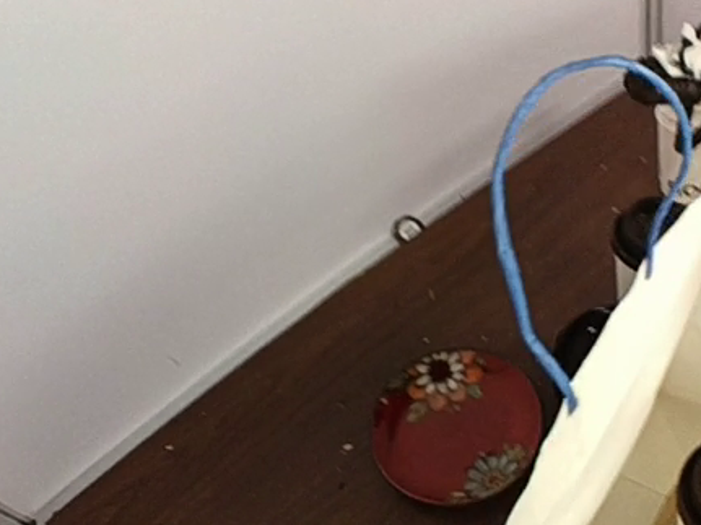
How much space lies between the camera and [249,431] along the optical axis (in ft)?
1.805

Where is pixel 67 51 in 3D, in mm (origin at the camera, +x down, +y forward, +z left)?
(-180, 402, 242)

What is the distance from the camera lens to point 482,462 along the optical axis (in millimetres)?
441

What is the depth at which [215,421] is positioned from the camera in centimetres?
57.3

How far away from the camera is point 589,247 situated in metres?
0.573

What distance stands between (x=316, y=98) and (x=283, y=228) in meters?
0.149

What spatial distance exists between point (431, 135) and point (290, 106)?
0.656 ft

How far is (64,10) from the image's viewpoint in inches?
15.11

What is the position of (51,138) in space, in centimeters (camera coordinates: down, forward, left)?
(-11.1, 42.8, 26.4)

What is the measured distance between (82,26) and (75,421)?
0.420 metres

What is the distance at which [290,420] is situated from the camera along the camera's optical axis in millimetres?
544

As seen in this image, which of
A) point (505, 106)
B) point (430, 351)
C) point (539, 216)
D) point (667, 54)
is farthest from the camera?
point (505, 106)

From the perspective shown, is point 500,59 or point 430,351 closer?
point 430,351

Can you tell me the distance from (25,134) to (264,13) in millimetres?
241

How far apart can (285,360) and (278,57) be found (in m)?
0.321

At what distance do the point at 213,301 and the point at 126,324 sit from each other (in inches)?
4.06

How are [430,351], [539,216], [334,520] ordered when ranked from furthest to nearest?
[539,216] → [430,351] → [334,520]

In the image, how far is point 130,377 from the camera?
58.6cm

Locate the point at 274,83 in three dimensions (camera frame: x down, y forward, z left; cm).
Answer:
(-17.7, 52.3, 7.8)

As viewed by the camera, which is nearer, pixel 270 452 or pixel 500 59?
pixel 270 452

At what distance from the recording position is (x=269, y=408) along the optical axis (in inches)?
22.15

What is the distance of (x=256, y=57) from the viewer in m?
0.500

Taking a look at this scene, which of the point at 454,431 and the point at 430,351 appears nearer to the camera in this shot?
the point at 454,431
